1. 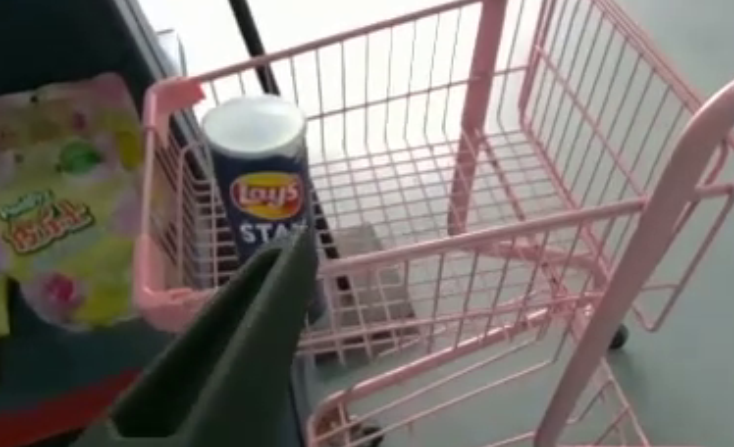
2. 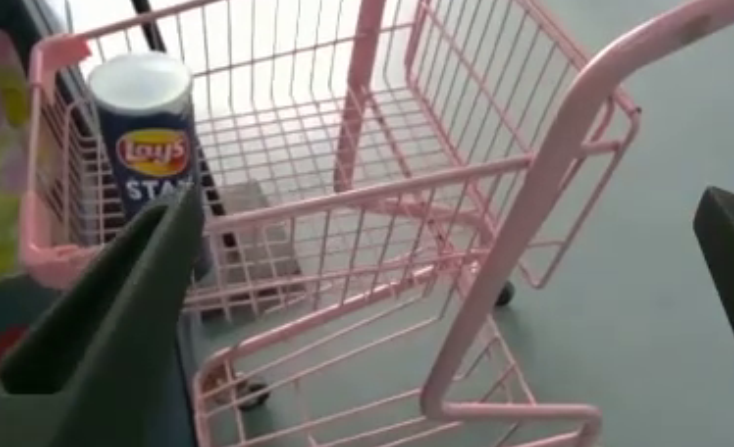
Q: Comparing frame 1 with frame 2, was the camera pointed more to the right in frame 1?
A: no
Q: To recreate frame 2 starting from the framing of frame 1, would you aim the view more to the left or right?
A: right
